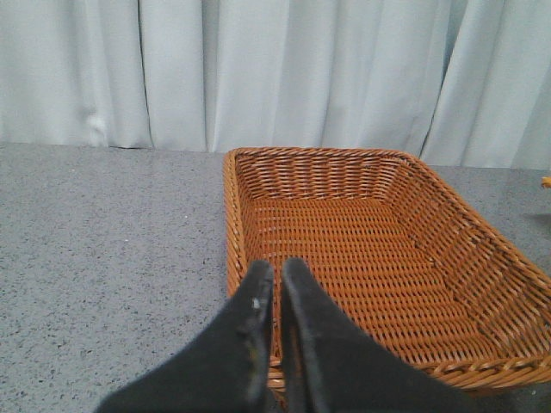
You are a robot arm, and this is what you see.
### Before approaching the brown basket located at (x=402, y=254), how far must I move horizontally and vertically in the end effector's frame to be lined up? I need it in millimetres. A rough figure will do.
The sideways and vertical offset from the gripper's axis to the brown basket located at (x=402, y=254) is 134 millimeters to the right and 143 millimeters down.

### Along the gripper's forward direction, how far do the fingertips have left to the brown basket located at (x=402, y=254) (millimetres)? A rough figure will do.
Counting only the direction the gripper points, the brown basket located at (x=402, y=254) is ahead of the jaw tips by 285 millimeters.

